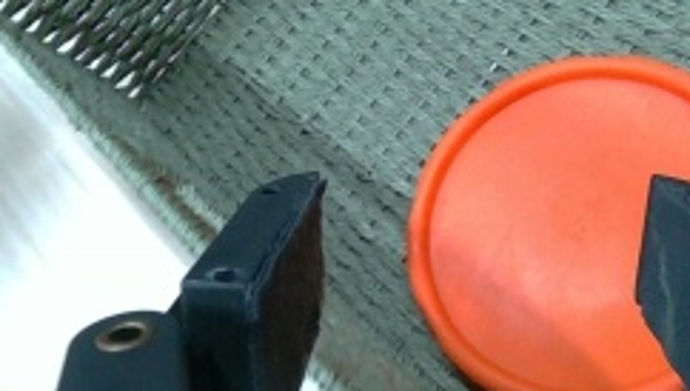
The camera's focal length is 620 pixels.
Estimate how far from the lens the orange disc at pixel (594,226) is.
23.9 centimetres
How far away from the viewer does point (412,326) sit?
27.9 centimetres
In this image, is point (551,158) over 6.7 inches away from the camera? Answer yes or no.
yes
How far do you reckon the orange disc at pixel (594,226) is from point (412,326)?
9.2 centimetres
